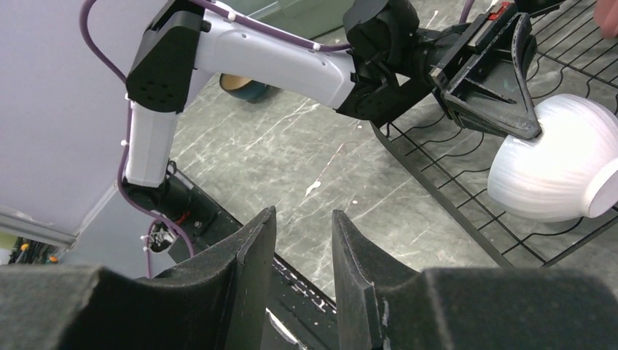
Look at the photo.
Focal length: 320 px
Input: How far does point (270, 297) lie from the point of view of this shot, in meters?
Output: It's 0.468 m away.
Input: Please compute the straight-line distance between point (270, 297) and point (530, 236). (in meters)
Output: I'd say 0.350 m.
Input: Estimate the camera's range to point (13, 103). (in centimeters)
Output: Looks like 62.0 cm.
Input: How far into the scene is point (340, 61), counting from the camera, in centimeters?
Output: That's 36.9 cm.
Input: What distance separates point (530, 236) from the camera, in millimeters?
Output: About 355 mm from the camera.
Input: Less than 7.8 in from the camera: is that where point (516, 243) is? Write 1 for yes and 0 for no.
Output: 0
